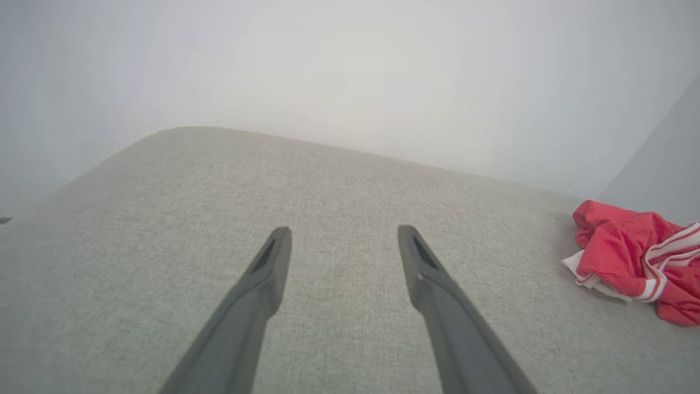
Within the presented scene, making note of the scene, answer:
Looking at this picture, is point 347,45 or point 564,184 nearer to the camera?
point 347,45

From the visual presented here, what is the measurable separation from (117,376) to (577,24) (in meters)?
0.760

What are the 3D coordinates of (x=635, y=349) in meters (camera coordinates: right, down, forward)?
(0.252, 0.140, 0.219)

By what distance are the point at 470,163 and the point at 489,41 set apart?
0.242 m

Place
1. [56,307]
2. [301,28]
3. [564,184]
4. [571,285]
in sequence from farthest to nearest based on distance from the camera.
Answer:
1. [564,184]
2. [301,28]
3. [571,285]
4. [56,307]

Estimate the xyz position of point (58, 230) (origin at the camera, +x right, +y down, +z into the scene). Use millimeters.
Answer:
(-267, 37, 237)

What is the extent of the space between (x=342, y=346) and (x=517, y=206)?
32.0 centimetres

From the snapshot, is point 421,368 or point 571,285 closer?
point 421,368

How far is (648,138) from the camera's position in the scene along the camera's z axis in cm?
58.7

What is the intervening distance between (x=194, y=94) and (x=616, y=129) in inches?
35.53

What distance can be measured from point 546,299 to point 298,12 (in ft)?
1.682

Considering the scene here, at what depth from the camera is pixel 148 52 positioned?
48.2 centimetres

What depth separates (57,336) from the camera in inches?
6.62

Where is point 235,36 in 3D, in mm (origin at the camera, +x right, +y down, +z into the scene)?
(-195, -269, 463)

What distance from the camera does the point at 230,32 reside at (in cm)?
46.1

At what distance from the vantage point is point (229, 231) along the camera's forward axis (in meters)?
0.257

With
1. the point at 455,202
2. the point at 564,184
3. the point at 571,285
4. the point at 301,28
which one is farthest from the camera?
the point at 564,184

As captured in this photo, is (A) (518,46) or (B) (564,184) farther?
(B) (564,184)

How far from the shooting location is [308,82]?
503mm

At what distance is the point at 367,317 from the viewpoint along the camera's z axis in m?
0.209

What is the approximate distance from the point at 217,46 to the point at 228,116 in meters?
0.131

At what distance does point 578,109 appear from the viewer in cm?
54.6

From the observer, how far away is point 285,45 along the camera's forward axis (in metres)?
0.468
